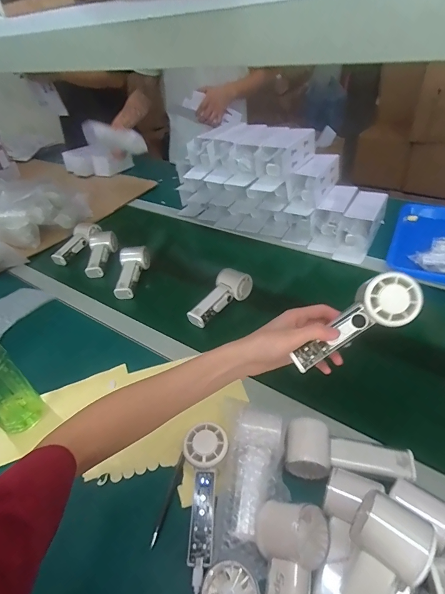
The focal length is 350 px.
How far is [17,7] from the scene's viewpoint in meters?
0.444

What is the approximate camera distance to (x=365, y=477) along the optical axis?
0.410 meters

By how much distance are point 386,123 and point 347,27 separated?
115.4 centimetres

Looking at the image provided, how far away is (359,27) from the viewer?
4.502 feet

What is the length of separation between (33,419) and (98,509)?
187 millimetres

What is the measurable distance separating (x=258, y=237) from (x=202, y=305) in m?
0.337

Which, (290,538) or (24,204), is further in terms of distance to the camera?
(24,204)

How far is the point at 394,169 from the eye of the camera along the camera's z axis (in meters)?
2.404

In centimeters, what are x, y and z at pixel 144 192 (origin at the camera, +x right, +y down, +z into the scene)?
(-27.7, -36.8, 124.4)

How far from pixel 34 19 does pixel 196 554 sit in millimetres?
626

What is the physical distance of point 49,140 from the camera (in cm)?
183.2

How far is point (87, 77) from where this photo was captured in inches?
56.92

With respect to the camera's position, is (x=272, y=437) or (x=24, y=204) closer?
(x=272, y=437)

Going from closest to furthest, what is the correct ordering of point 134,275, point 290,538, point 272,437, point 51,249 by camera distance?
1. point 290,538
2. point 272,437
3. point 134,275
4. point 51,249

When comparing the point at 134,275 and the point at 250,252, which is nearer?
the point at 134,275

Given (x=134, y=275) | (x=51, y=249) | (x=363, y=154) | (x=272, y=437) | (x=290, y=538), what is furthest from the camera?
(x=363, y=154)

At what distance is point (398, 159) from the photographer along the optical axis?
2364 millimetres

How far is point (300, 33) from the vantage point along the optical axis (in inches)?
54.78

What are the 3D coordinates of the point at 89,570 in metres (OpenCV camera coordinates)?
(-0.150, 0.308, 0.396)

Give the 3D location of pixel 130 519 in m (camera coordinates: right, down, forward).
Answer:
(-0.114, 0.275, 0.436)

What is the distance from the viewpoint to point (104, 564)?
0.399 m

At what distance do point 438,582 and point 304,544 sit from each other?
11.7 cm

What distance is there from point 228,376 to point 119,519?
0.230 metres
